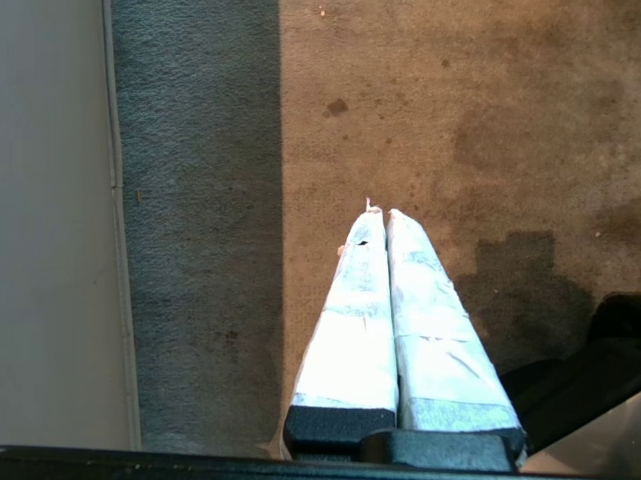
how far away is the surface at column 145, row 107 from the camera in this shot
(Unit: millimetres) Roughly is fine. 559
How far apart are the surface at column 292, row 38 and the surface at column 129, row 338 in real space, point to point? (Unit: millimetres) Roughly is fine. 389
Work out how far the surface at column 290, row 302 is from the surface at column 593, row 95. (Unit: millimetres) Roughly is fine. 461
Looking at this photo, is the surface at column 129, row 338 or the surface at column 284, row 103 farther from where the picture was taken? surface at column 284, row 103
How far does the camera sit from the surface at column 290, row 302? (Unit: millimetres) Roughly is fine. 587
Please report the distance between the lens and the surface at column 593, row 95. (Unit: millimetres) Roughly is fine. 507
